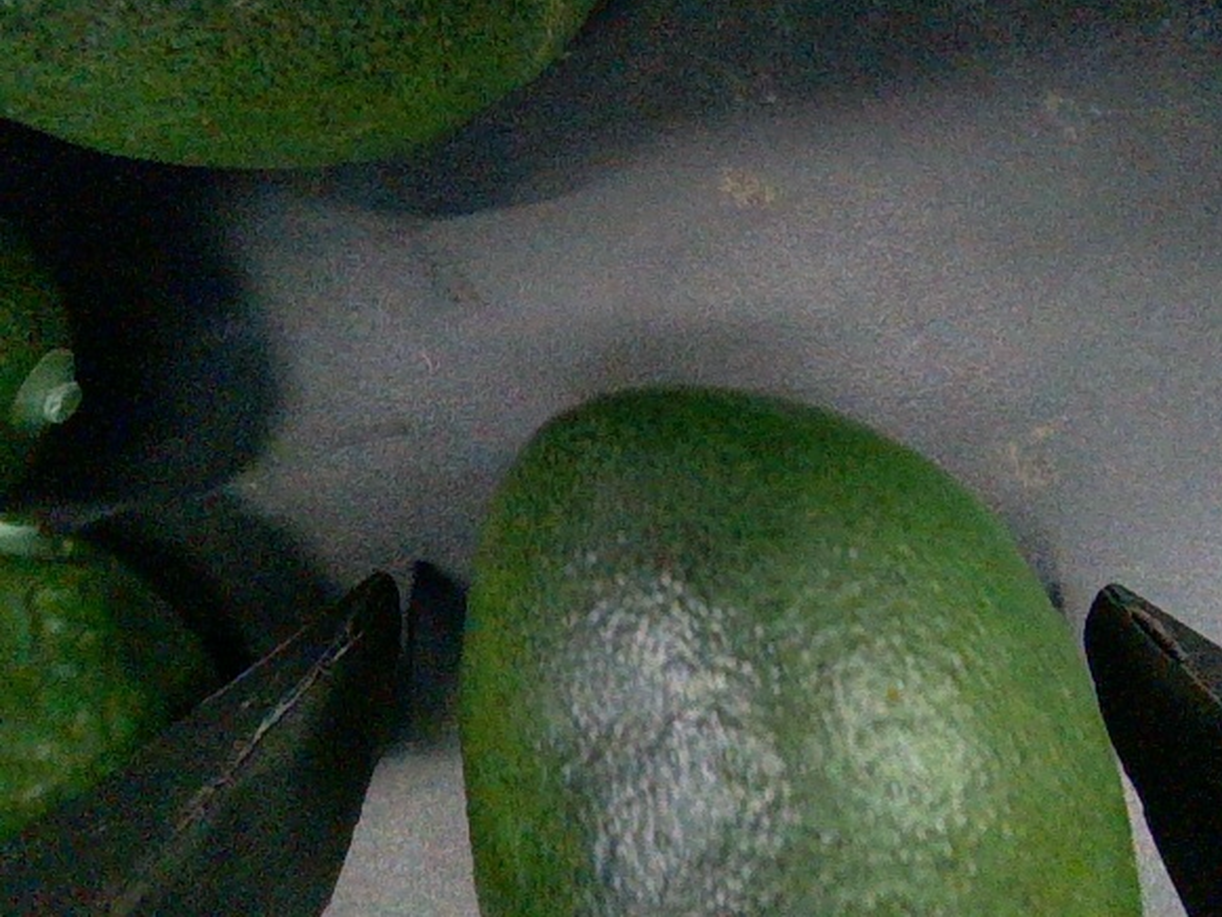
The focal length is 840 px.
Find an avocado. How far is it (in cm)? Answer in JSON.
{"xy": [772, 676], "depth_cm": 6.0}
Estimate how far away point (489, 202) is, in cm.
10.4
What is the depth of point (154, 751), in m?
0.069
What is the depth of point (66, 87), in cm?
6.4
